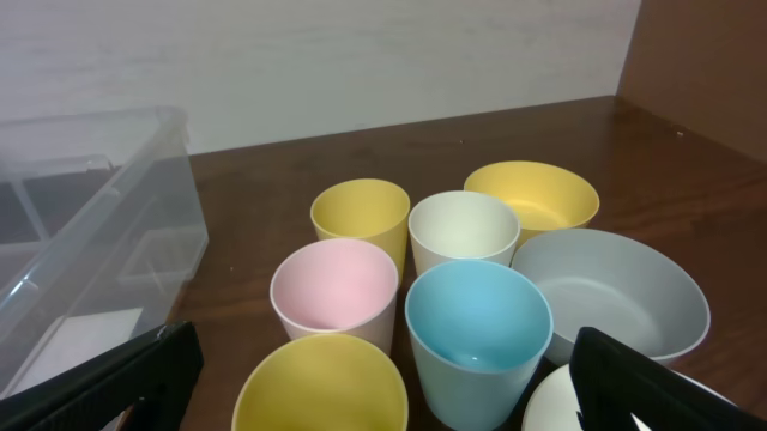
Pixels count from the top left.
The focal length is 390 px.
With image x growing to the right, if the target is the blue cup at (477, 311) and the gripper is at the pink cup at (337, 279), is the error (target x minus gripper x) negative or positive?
Positive
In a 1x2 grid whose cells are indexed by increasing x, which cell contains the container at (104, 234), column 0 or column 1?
Column 0
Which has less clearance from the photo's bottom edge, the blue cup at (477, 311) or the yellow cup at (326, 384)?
The yellow cup
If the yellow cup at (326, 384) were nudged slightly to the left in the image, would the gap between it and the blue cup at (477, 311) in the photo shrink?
No
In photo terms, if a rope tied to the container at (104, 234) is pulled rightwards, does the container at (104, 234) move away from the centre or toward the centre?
Toward the centre
